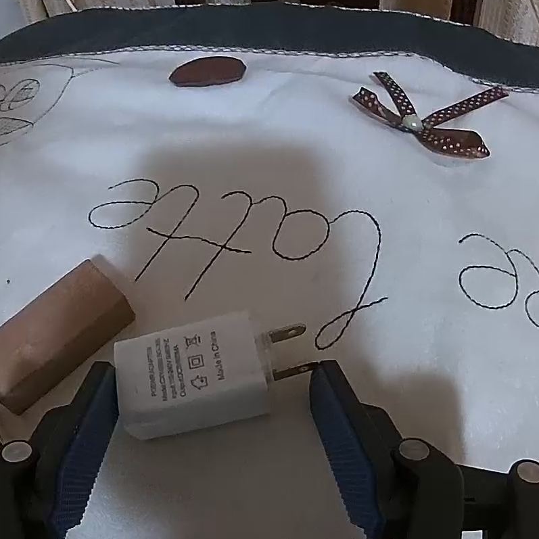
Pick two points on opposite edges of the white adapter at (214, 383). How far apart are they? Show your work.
Actual size ~ 3.0 cm
Edges: (200, 321), (224, 423)
Size in pixels = sqrt((224 - 200)**2 + (423 - 321)**2) = 105 px
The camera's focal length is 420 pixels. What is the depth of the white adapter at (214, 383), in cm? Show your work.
Depth = focal length * actual size / size in pixels = 420 * 3.0 / 105 = 12.0 cm
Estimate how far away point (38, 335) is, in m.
0.135
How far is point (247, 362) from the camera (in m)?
0.109
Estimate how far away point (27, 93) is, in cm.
28.3
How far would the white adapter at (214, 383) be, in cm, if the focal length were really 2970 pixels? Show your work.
Depth = focal length * actual size / size in pixels = 2970 * 3.0 / 105 = 84.9 cm
